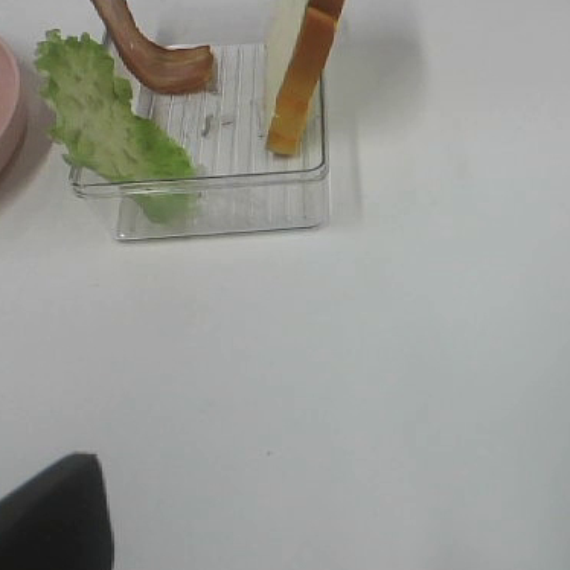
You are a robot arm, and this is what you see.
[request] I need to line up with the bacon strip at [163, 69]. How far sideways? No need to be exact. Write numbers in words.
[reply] Five inches left
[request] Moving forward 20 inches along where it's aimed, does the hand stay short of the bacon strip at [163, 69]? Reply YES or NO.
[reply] NO
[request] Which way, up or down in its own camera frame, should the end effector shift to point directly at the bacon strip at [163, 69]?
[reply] Up
